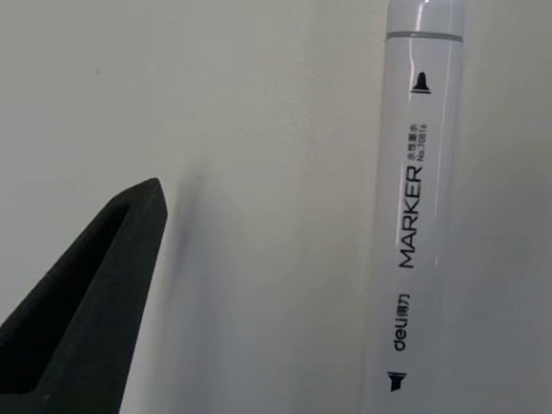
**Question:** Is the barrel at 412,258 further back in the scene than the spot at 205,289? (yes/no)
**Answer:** no

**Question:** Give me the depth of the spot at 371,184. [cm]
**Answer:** about 13.9 cm

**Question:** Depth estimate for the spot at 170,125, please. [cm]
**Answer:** about 14.8 cm

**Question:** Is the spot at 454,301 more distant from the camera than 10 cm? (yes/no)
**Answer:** yes

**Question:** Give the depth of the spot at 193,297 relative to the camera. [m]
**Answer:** about 0.151 m

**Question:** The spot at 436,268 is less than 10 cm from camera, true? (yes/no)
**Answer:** no

